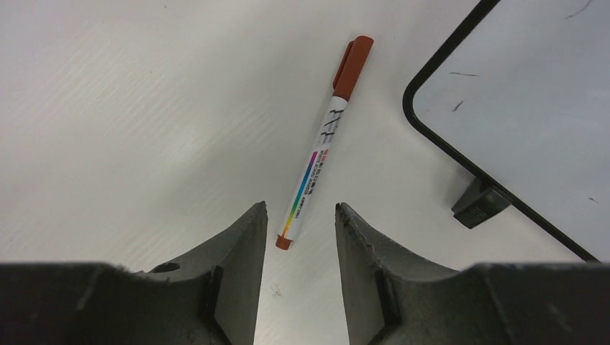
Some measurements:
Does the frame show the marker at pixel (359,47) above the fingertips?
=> Yes.
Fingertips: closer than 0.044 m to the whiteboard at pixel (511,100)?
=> No.
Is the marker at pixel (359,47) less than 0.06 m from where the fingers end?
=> No.
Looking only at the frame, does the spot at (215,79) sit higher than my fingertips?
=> Yes.
